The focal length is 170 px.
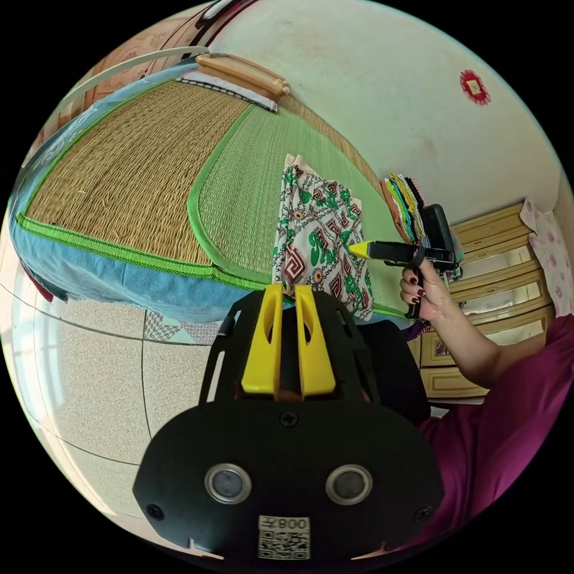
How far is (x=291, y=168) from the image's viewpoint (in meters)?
0.389

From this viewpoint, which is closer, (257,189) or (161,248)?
(161,248)

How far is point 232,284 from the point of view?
0.252 meters

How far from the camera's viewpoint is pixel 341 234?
474mm

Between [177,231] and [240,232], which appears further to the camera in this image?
[240,232]

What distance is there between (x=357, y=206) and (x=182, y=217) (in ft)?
1.958

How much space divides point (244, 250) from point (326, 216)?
27.0 cm

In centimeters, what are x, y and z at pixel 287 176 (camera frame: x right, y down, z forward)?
(-0.7, -30.1, 38.4)

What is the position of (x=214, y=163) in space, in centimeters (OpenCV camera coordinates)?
(-15.6, -26.2, 26.6)

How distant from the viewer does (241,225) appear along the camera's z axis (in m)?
0.281

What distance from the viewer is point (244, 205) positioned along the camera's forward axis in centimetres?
29.4

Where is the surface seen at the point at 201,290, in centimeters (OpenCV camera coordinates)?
(-14.1, -0.1, 24.5)

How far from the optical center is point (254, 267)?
0.279 m

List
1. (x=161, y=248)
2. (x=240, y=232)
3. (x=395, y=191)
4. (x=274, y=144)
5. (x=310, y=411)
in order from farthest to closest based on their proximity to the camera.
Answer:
(x=395, y=191) > (x=274, y=144) > (x=240, y=232) > (x=161, y=248) > (x=310, y=411)

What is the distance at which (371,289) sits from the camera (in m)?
0.519

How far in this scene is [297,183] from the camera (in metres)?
0.393

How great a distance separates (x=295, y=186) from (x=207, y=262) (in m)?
0.285

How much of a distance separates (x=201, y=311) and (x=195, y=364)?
678 millimetres

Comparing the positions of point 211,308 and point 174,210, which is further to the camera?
point 211,308

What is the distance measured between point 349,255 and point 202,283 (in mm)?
411

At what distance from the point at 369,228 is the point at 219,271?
2.361 ft

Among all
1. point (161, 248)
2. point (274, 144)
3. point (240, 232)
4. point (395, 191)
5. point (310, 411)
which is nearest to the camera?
point (310, 411)

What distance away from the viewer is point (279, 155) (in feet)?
1.345
